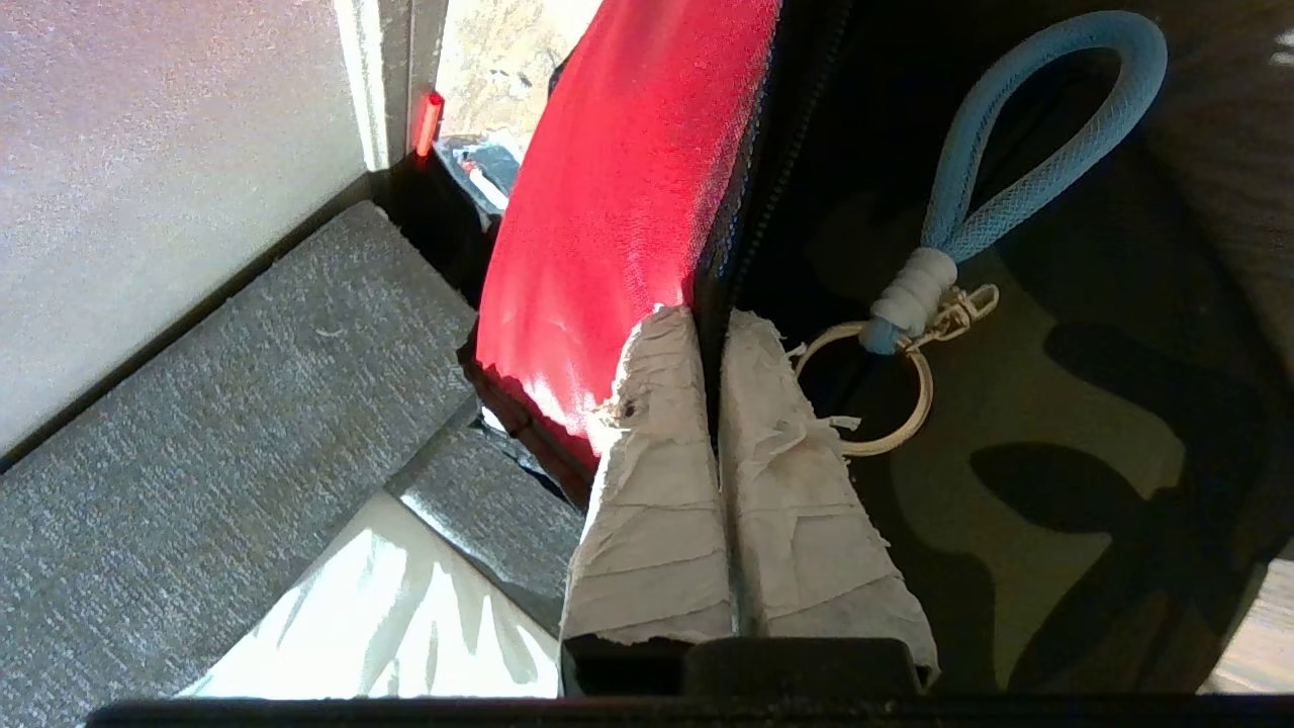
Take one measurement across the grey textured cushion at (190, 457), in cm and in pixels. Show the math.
Actual size ≈ 26.2 cm
Edge pixels: (129, 378), (289, 584)
Apparent size = sqrt((289 - 129)^2 + (584 - 378)^2) = 261 px
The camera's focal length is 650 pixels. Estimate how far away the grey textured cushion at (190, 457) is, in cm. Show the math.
Depth = focal length * actual size / apparent size = 650 * 26.2 / 261 = 65.2 cm
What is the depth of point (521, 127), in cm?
52.1
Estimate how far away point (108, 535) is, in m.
0.629
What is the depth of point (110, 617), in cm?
63.2
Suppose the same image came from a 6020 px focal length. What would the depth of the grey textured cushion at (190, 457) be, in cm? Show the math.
Depth = focal length * actual size / apparent size = 6020 * 26.2 / 261 = 604.3 cm
